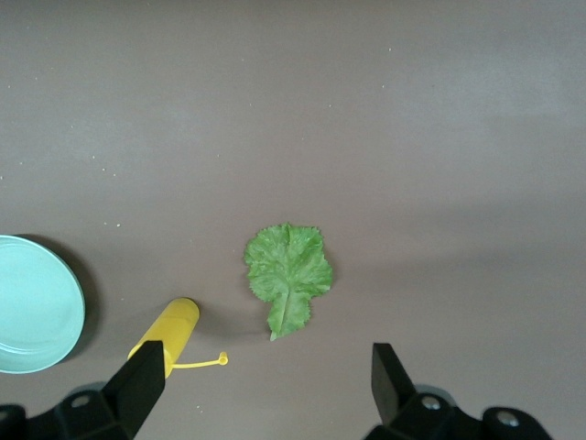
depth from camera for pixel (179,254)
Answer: Close to 49.4 cm.
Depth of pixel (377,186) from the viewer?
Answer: Close to 48.2 cm.
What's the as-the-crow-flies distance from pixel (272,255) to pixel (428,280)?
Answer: My estimate is 22.6 cm.
